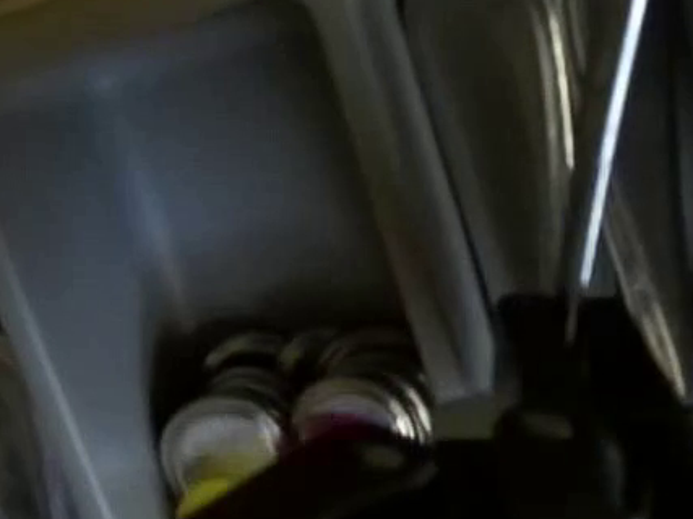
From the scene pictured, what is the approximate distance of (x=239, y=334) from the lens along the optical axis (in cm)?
22.1

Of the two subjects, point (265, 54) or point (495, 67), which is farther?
point (265, 54)

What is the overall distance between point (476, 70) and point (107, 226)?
0.070m

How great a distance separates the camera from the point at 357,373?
208 millimetres

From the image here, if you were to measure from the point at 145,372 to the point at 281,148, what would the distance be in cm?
4.6

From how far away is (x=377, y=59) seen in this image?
16.5 cm

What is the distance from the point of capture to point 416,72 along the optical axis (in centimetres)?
17.3

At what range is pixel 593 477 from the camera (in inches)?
4.59

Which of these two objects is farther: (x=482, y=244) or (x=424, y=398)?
(x=424, y=398)

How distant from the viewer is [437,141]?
0.175 m

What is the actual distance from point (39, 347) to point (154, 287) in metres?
0.036

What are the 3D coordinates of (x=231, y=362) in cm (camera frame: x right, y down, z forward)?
(-2.1, 1.9, 21.9)

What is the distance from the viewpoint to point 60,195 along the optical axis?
7.66 inches

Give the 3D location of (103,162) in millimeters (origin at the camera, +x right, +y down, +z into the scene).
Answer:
(-42, -17, 207)

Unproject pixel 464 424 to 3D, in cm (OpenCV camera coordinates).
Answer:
(1.7, 2.4, 17.5)

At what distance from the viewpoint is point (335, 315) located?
0.219 meters

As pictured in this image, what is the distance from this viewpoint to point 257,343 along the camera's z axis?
219 mm

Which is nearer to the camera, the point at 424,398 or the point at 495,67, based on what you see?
the point at 495,67

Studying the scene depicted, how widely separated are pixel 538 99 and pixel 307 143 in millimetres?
48

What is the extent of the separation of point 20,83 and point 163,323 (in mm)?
57

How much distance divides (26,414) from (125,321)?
0.076 feet
